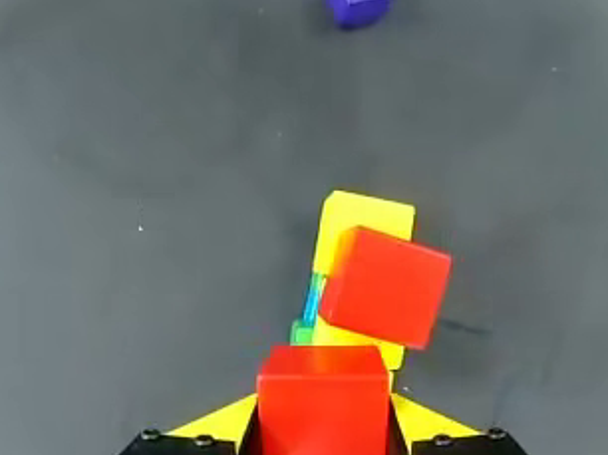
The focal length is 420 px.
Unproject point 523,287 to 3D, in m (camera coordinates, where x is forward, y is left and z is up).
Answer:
(0.239, -0.139, -0.037)

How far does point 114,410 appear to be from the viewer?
0.698ft

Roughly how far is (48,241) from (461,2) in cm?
31.6

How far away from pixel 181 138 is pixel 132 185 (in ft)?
0.129

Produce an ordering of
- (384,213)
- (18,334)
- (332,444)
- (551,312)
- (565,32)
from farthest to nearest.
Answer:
(565,32) > (551,312) > (18,334) > (384,213) > (332,444)

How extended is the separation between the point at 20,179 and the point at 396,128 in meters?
0.236

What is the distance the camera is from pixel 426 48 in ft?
0.821

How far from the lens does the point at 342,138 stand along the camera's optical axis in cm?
24.0

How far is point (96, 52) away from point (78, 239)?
0.120m

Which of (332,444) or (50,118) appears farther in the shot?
(50,118)

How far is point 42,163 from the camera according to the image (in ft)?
0.732

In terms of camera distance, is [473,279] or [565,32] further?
[565,32]

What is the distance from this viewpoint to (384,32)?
249 mm

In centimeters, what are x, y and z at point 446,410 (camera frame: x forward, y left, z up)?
(22.8, -8.5, -11.1)

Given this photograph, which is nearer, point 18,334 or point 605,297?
point 18,334

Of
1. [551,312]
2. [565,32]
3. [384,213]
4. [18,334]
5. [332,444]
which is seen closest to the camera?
[332,444]

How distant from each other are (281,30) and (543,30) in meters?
0.200

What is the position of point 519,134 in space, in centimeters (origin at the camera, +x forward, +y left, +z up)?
(25.0, -14.2, 6.4)

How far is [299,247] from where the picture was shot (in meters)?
0.231

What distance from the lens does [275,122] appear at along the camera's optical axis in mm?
237

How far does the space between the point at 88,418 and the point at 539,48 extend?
39.7 centimetres

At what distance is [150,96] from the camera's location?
232 millimetres

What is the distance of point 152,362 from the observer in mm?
218
